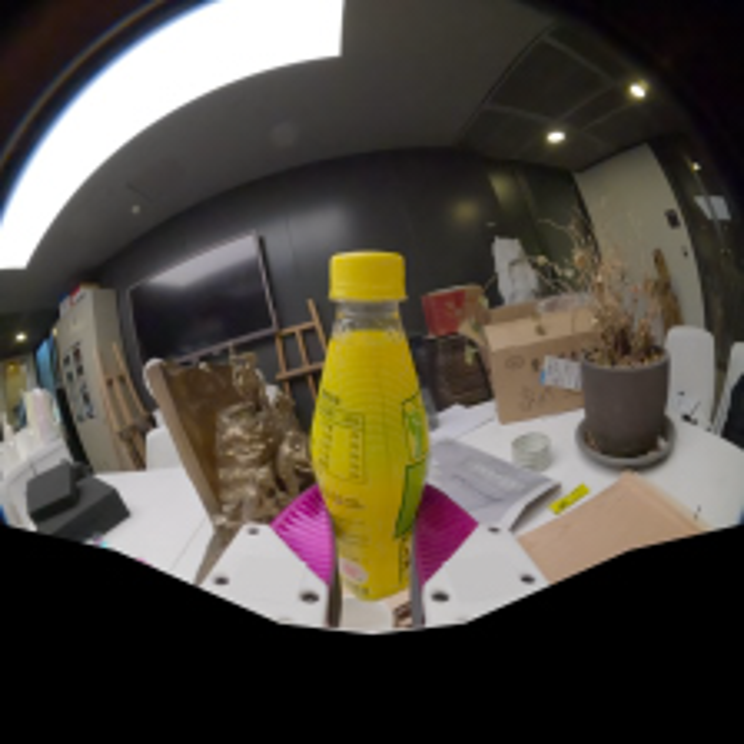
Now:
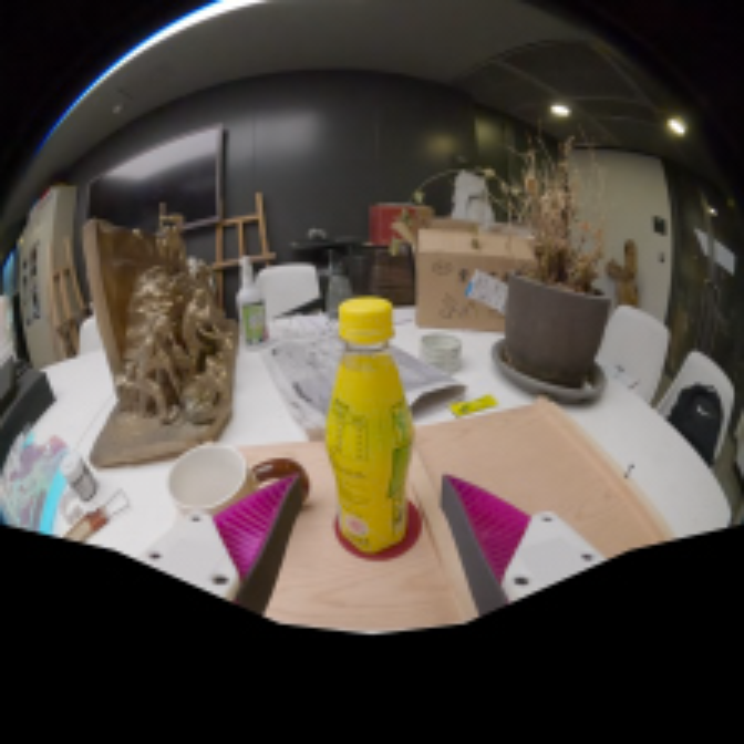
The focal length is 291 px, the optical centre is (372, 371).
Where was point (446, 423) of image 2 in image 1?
[549, 523]
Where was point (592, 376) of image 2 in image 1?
[664, 431]
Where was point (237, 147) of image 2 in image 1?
[276, 251]
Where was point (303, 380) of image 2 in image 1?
hidden
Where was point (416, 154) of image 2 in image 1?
[449, 231]
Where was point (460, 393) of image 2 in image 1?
[556, 491]
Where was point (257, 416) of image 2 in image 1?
hidden
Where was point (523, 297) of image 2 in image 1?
[598, 384]
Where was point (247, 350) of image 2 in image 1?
hidden
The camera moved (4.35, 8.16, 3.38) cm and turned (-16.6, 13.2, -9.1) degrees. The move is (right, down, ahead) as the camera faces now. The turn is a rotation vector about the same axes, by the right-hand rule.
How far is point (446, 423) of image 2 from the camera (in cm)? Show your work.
In image 1: (549, 523)
Lens distortion: too large to triangulate
Depth ≈ 42.4 cm
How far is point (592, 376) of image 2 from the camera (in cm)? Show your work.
In image 1: (664, 431)
Lens distortion: too large to triangulate
Depth ≈ 49.4 cm
